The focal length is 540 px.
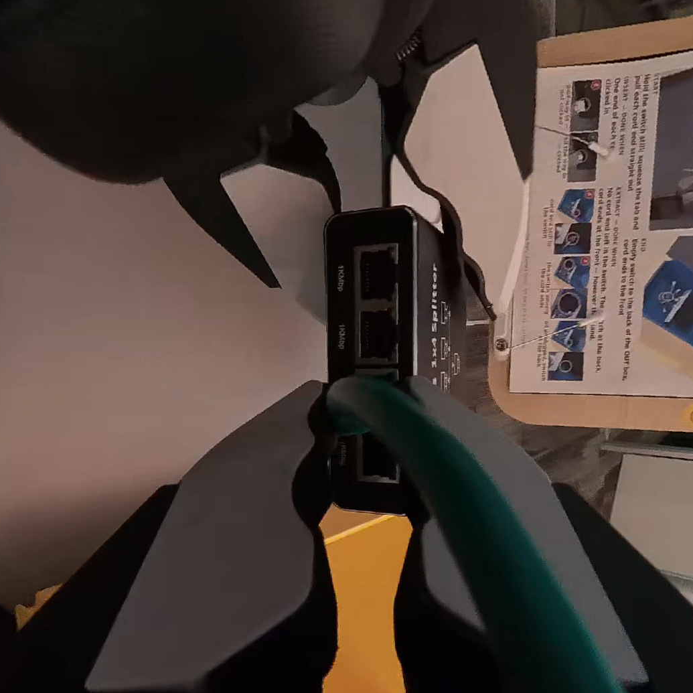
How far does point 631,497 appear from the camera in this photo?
405.6 centimetres

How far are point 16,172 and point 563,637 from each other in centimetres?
37.3

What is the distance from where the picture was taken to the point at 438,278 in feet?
0.54

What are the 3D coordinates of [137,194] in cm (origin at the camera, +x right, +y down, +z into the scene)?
(-13.8, -9.7, 38.8)

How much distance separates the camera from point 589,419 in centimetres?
49.1

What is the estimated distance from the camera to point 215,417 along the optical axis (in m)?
0.43

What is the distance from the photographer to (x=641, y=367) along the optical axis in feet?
1.55

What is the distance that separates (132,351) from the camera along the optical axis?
38.0 centimetres

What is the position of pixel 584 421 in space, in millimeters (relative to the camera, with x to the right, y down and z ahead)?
(227, 74, 493)

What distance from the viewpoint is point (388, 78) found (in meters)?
0.14

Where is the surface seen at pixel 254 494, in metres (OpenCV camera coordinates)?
(-0.016, 0.026, 0.091)

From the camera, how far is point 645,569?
7.2 centimetres

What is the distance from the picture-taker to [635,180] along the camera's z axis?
47.6 centimetres
